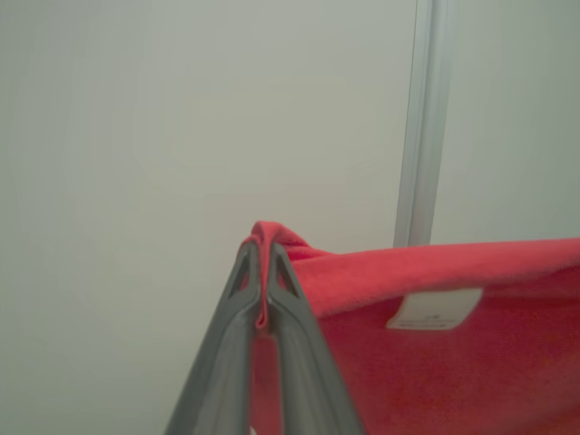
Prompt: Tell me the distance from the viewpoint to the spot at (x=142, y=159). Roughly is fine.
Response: 34 centimetres

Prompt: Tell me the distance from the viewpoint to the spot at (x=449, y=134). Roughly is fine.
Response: 45 centimetres

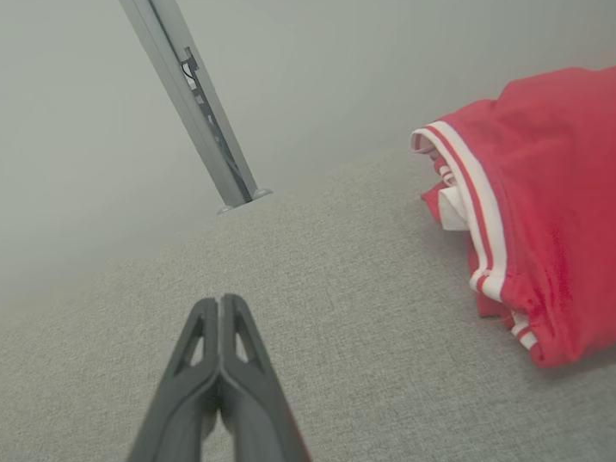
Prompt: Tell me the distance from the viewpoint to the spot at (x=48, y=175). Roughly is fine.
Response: 69 centimetres

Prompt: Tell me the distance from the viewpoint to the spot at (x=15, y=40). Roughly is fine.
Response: 59 centimetres

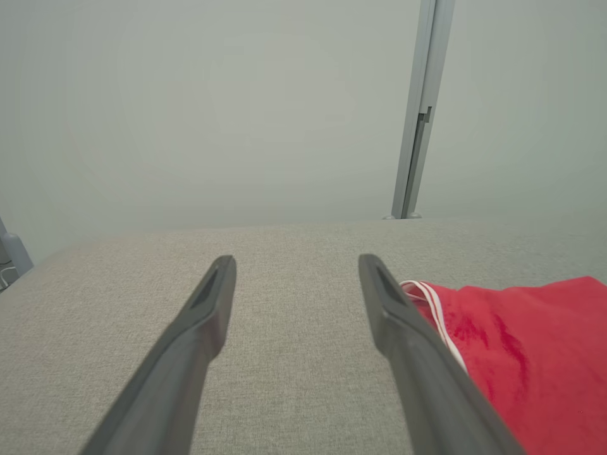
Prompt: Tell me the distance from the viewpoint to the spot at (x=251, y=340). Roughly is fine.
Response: 26 centimetres

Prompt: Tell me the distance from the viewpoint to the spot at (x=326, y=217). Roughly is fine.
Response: 79 centimetres

